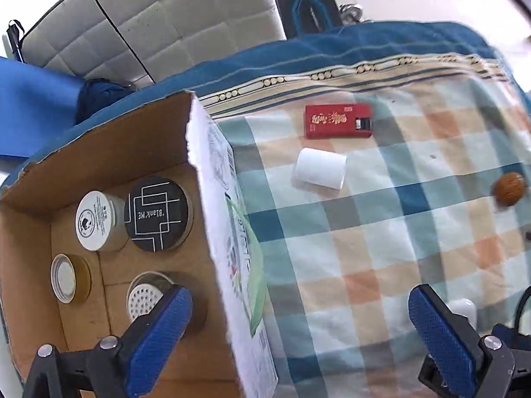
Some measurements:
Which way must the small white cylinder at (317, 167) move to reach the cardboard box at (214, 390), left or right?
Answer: left
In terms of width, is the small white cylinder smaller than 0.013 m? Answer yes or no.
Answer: no
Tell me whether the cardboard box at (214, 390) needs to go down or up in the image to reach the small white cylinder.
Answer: up
